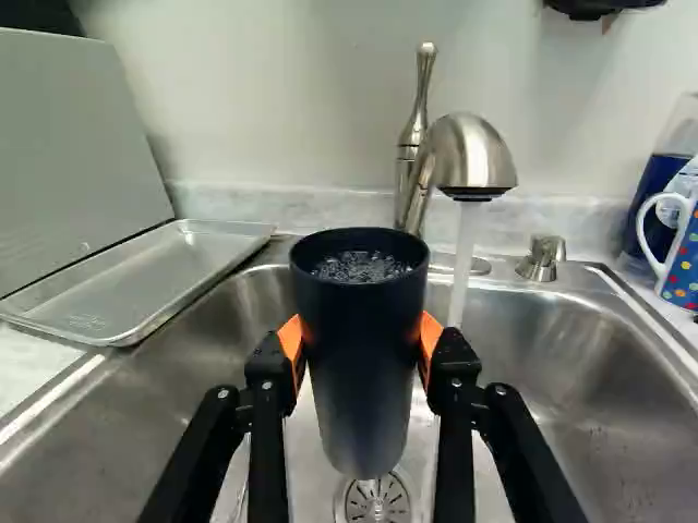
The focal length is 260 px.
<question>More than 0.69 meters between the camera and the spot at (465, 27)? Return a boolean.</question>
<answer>False</answer>
